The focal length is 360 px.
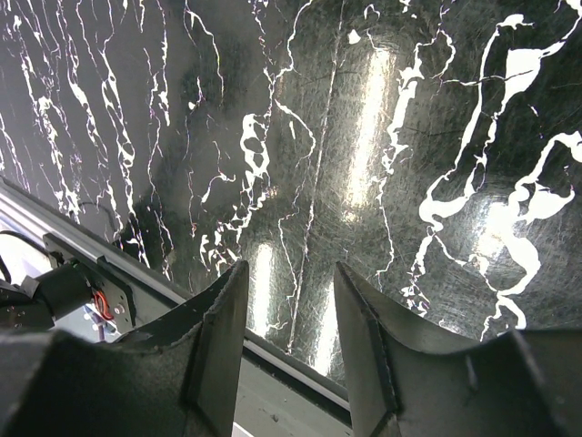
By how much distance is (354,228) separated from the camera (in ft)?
0.752

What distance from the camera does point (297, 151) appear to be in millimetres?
230

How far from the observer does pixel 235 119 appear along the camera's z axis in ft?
0.816

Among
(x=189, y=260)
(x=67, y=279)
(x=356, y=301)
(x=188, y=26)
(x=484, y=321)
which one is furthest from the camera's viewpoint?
(x=67, y=279)

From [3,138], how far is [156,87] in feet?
1.200

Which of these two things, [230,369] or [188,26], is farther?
[188,26]

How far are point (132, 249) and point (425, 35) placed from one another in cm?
36.7

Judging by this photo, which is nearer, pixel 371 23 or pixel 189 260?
pixel 371 23

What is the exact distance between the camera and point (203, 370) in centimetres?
7.5

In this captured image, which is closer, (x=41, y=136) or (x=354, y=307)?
(x=354, y=307)

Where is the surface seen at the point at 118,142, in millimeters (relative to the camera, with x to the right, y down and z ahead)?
(-168, -76, 338)

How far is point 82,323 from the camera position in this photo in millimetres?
591

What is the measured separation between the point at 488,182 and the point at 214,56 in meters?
0.186

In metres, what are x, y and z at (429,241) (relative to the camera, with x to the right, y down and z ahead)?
(0.078, 0.011, 0.204)

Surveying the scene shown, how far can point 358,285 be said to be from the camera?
0.112m

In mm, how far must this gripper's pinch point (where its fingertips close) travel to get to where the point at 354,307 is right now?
52

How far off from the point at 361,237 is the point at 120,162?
256 mm

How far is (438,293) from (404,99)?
0.376 ft

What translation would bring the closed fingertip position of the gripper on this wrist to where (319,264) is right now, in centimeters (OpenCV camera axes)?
(2.0, 1.1, 10.9)

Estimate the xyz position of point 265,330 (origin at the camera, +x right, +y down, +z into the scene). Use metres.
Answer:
(-0.027, 0.099, 0.326)

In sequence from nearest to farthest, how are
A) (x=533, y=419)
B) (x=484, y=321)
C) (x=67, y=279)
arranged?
(x=533, y=419)
(x=484, y=321)
(x=67, y=279)

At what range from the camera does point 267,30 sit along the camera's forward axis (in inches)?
8.20

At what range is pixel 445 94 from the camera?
0.170 m

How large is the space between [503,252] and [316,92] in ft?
0.442

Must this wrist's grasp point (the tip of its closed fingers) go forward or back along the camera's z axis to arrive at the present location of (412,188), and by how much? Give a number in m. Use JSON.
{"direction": "forward", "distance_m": 0.048}

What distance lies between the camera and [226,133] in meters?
0.258

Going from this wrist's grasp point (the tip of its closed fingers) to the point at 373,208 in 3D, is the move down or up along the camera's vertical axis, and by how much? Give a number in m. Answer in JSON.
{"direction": "up", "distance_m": 0.028}
